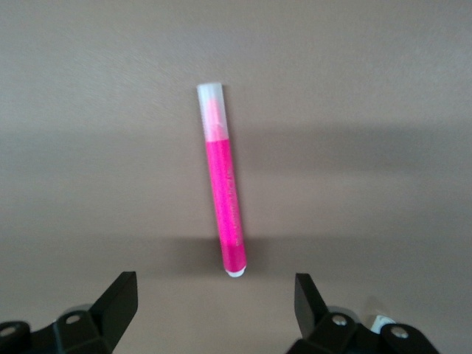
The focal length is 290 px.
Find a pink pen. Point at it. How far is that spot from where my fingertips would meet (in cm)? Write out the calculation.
Where the fingertips would meet: pixel (219, 282), depth ≈ 16.4 cm
Pink pen: pixel (210, 92), depth ≈ 17.8 cm
Ahead = object depth − fingertip depth = 17.8 − 16.4 = 1.4 cm
Right of the fingertips ≈ -0.6 cm
Down from the fingertips ≈ -11.3 cm
Distance = √(ahead² + right² + down²) = √(1.4² + (-0.6)² + (-11.3)²) = 11.4 cm
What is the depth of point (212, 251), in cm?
21.0
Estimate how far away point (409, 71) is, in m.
0.174
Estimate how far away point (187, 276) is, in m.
0.215
